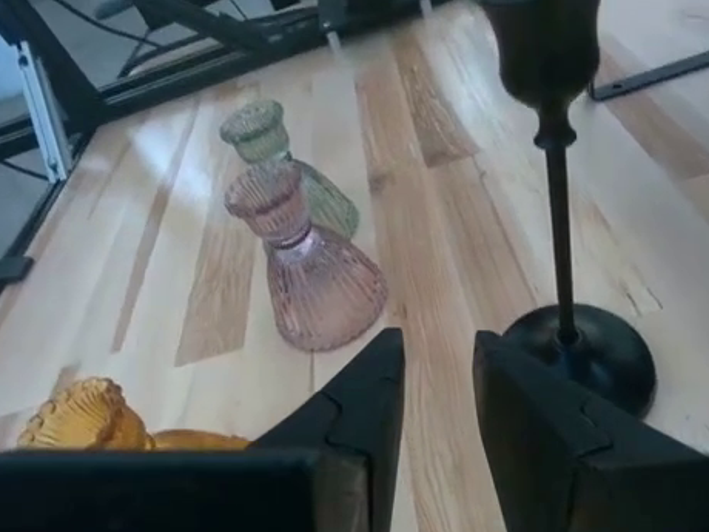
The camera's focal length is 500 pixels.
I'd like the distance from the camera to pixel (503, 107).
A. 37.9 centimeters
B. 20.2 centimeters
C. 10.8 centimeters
A.
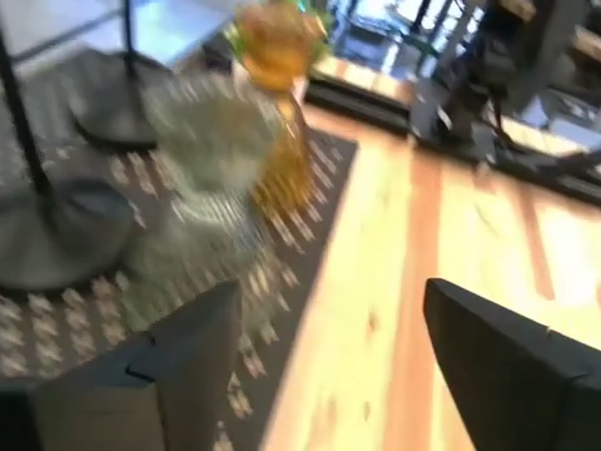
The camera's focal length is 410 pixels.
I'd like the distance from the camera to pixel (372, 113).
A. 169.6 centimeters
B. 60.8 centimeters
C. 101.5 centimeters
B.
